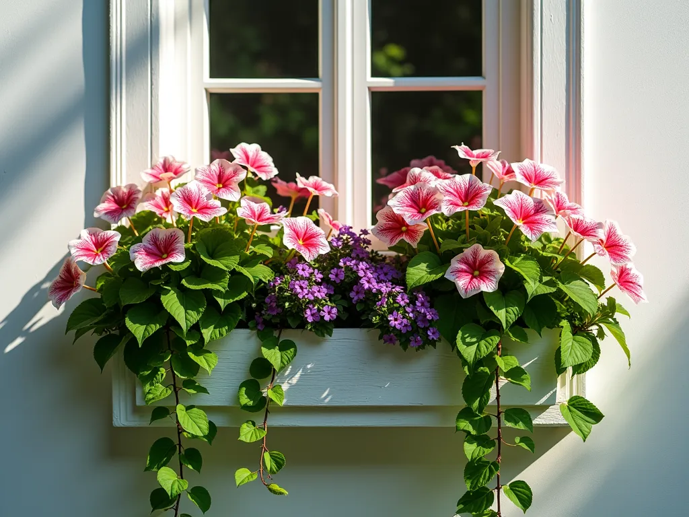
The straight-line distance between the window pane near (420, 132) and the green leaf near (581, 415) is 0.6m.
End to end, the white wooden window box spans about 0.7m.
Of the window pane near (420, 132) and the white wooden window box, the one in front from the camera's view is the white wooden window box.
